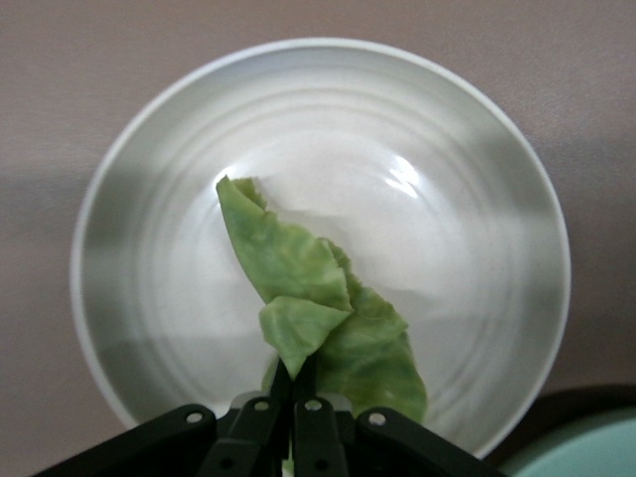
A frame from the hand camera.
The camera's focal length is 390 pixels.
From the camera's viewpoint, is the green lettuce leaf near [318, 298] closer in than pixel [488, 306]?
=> yes
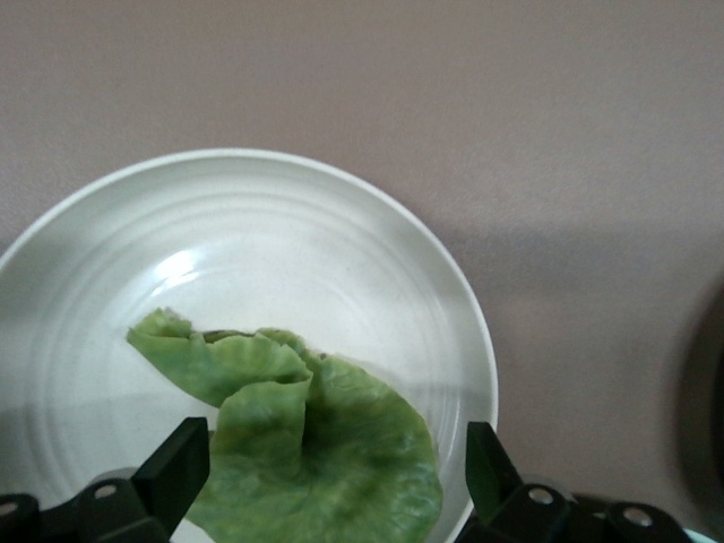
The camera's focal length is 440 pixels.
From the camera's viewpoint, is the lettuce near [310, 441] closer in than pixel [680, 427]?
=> yes
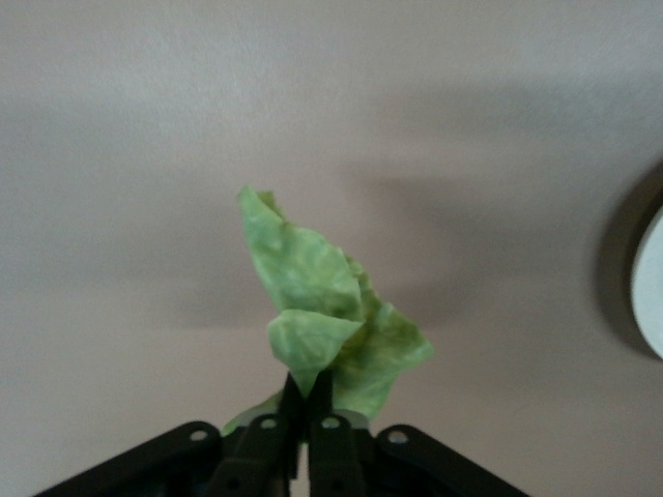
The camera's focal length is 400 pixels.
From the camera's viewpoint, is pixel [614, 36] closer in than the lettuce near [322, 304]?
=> no
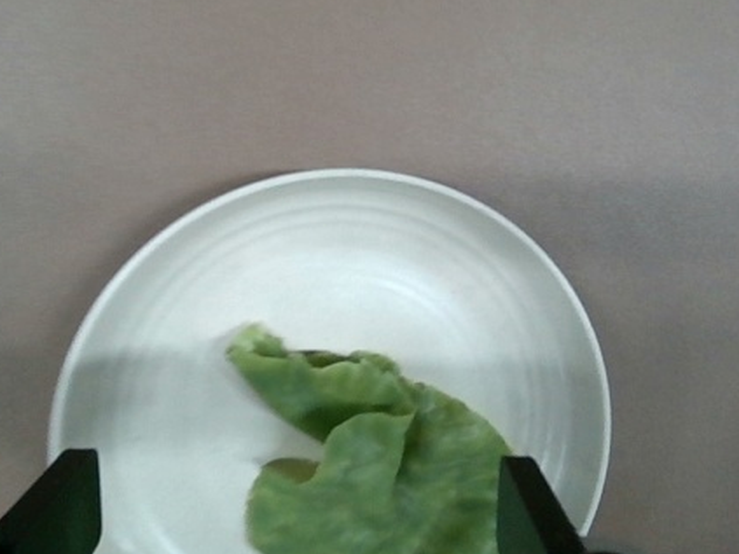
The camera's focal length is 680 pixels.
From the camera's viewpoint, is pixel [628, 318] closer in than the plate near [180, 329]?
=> no
